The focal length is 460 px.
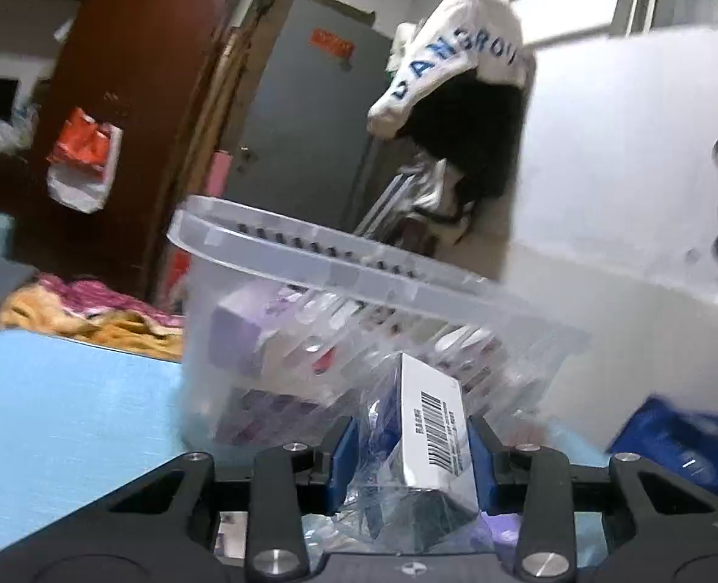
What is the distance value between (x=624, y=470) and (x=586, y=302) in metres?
1.038

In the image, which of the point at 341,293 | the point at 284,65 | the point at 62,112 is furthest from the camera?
the point at 284,65

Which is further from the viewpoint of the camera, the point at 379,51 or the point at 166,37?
the point at 379,51

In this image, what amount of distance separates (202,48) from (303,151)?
89.7cm

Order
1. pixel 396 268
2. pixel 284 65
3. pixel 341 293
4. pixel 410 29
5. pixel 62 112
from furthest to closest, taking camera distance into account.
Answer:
pixel 284 65 → pixel 62 112 → pixel 410 29 → pixel 396 268 → pixel 341 293

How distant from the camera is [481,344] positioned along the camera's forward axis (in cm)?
26.7

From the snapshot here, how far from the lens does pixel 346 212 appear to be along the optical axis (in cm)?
284.5

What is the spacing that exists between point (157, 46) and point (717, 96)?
230.7cm

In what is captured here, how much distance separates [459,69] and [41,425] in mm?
1244

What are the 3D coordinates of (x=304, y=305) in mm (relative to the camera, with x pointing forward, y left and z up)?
(223, 27, -7)

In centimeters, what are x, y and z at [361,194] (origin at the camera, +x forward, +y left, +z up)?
(284.6, -0.9, 61.1)

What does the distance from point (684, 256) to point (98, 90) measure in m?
2.467

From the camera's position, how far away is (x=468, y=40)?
3.850ft

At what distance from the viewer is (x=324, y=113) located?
2605 mm

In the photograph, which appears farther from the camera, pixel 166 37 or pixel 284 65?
pixel 284 65

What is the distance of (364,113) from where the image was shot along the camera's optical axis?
8.832 feet

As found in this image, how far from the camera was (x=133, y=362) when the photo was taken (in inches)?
12.59

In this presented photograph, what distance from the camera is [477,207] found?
1496 millimetres

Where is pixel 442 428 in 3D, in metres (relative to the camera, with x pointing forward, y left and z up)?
(0.141, -0.026, -0.044)

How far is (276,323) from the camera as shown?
22.3 centimetres

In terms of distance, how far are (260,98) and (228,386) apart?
2.560 m

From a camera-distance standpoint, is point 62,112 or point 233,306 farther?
point 62,112

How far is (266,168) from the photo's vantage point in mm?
2584
